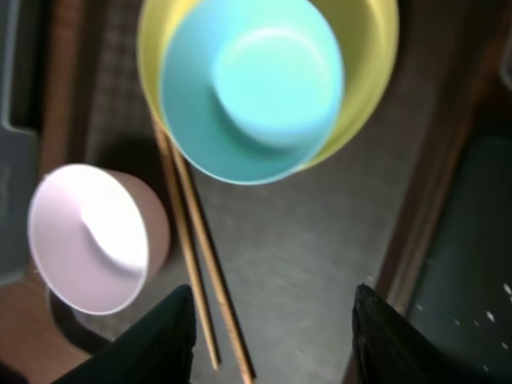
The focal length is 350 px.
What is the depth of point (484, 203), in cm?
22.3
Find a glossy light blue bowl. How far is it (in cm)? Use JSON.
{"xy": [249, 88], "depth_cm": 26.1}
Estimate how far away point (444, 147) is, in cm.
22.7
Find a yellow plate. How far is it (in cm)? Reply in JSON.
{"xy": [361, 13], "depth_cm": 22.8}
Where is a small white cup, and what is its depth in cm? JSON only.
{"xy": [100, 235], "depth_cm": 32.7}
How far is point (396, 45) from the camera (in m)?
0.217
